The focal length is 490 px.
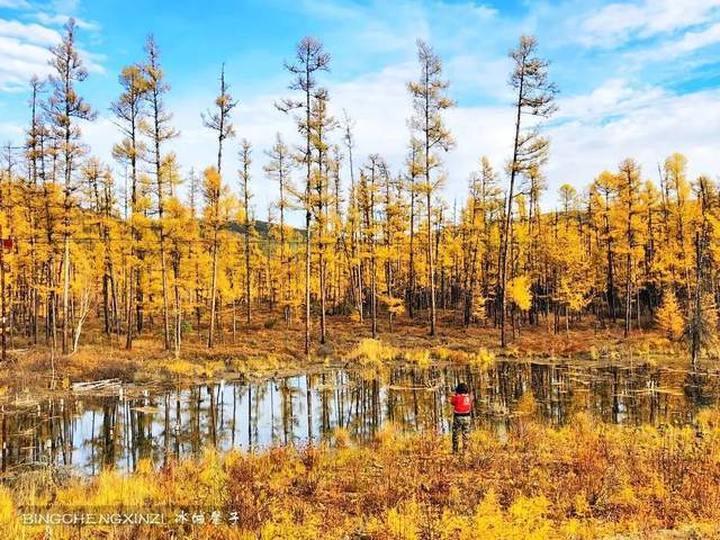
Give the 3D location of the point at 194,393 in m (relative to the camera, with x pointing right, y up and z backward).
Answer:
(-6.54, -4.85, -19.14)

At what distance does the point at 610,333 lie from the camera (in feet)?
135

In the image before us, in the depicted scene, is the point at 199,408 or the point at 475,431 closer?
the point at 475,431

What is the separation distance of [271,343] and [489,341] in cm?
1504

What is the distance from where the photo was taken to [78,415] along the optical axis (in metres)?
15.4

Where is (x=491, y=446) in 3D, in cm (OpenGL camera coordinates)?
(293, -394, -1087)

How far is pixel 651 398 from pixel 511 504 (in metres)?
12.1

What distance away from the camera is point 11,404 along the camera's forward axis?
55.1ft

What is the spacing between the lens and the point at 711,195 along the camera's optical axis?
42.4 m

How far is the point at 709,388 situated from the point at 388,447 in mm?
14883

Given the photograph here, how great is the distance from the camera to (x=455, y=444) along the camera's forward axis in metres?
10.3

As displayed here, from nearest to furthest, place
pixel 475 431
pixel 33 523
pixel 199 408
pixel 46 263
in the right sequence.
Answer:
pixel 33 523, pixel 475 431, pixel 199 408, pixel 46 263

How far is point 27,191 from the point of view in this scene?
26.7 metres

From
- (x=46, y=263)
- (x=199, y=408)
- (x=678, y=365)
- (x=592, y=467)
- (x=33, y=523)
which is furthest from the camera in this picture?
(x=46, y=263)

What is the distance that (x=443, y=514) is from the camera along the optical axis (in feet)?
22.3

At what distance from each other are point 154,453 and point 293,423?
13.1 feet

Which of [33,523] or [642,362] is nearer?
[33,523]

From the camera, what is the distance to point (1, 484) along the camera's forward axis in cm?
859

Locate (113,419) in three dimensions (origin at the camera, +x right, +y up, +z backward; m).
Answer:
(-7.67, -4.63, -15.09)

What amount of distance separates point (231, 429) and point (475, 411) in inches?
292

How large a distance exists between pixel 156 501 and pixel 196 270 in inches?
1371

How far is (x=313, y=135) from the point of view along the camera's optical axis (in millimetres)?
28328
